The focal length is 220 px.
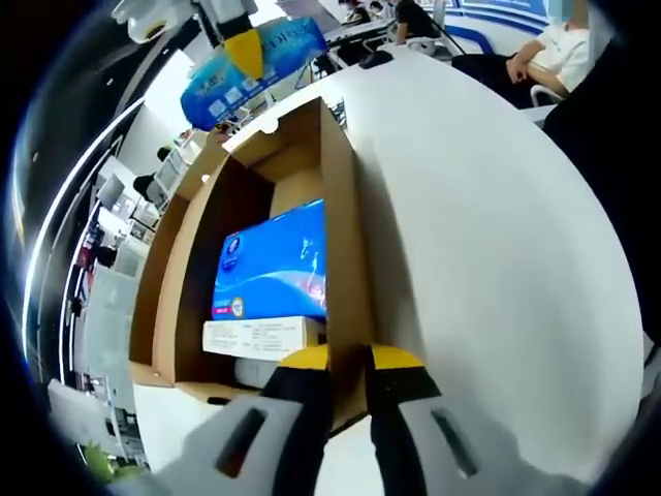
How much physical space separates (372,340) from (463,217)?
0.128 m

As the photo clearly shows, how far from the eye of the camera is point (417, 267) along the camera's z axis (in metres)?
0.172

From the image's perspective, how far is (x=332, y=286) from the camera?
107mm

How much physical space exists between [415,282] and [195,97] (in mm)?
239

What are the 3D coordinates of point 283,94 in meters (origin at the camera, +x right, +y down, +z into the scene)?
(-0.821, -2.108, 2.279)

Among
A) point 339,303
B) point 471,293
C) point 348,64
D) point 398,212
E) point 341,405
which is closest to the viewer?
point 341,405

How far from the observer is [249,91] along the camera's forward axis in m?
0.133

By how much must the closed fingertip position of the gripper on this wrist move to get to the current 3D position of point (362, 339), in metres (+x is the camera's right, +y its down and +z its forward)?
(0.013, 0.004, 0.003)

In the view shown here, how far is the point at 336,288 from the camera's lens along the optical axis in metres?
0.111

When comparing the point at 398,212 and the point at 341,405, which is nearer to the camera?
the point at 341,405

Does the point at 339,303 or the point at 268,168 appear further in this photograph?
the point at 268,168

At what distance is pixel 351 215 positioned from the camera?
17.4 centimetres

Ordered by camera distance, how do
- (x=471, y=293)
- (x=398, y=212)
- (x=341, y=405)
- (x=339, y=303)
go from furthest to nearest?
1. (x=398, y=212)
2. (x=471, y=293)
3. (x=339, y=303)
4. (x=341, y=405)

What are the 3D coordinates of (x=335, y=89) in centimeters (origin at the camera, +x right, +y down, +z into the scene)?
(-2.3, -39.2, 41.9)

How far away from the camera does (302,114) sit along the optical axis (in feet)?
0.711

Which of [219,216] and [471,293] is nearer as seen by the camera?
[471,293]

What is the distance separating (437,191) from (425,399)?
0.183 meters

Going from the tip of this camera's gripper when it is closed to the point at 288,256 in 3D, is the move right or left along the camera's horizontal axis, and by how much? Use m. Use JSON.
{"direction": "left", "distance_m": 0.037}

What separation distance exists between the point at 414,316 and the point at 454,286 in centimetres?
3.9

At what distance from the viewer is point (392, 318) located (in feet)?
0.536

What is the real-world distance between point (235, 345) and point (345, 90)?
1.673 feet

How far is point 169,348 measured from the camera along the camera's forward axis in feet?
0.458

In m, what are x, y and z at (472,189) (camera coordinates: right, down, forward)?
(0.122, -0.059, 0.176)

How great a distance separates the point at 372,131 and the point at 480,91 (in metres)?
0.204

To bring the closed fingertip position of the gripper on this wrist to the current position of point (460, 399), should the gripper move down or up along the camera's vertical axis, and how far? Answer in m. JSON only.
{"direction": "down", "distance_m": 0.055}

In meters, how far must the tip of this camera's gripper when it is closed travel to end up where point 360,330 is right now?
0.014

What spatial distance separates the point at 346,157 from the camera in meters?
0.219
